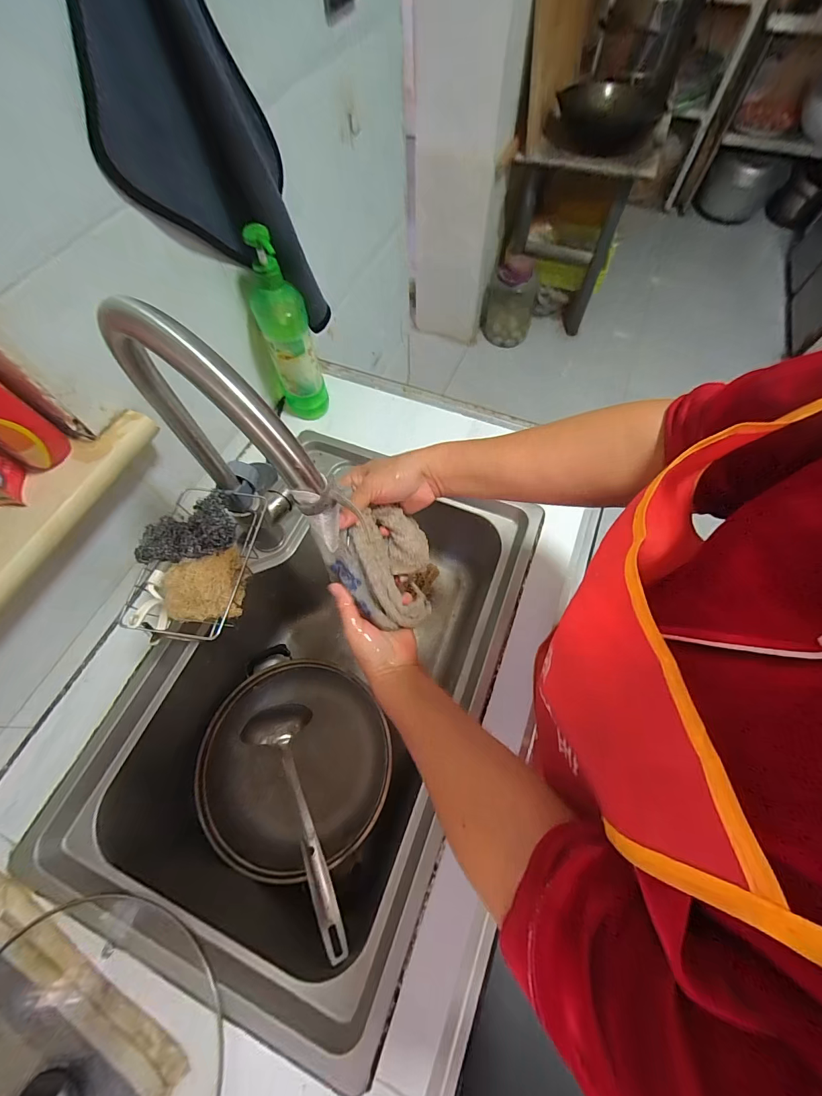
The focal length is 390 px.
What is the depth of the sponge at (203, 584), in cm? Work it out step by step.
Endpoints: (161, 584), (246, 584)
Physical span ≈ 9.5 cm
Span in pixels = 246 − 161 = 85 px
Distance from the camera = focal length × physical span ÷ span in pixels = 390 × 9.5 ÷ 85 = 43.6 cm
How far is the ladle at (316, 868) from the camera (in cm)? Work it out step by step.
Endpoints: (288, 706), (331, 965)
Physical span ≈ 36.7 cm
Span in pixels = √((331 − 288)² + (965 − 706)²) = 263 px
Distance from the camera = focal length × physical span ÷ span in pixels = 390 × 36.7 ÷ 263 = 54.4 cm
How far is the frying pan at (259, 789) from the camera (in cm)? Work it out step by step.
Endpoints: (293, 660), (293, 884)
Physical span ≈ 36.5 cm
Span in pixels = 884 − 660 = 224 px
Distance from the camera = focal length × physical span ÷ span in pixels = 390 × 36.5 ÷ 224 = 63.5 cm
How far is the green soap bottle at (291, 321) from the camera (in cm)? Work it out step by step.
Endpoints: (247, 224), (320, 418)
Physical span ≈ 31.8 cm
Span in pixels = √((320 − 247)² + (418 − 224)²) = 207 px
Distance from the camera = focal length × physical span ÷ span in pixels = 390 × 31.8 ÷ 207 = 59.9 cm
